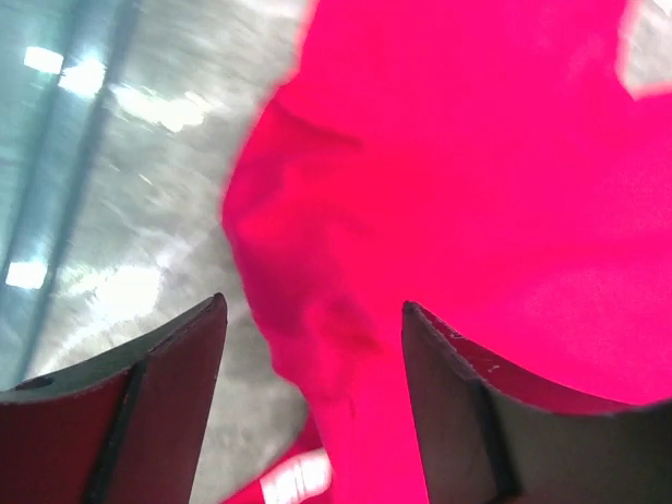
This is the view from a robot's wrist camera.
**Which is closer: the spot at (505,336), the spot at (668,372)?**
the spot at (505,336)

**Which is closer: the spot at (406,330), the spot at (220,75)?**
the spot at (406,330)

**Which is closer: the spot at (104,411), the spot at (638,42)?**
the spot at (104,411)

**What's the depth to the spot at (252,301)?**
8.7 inches

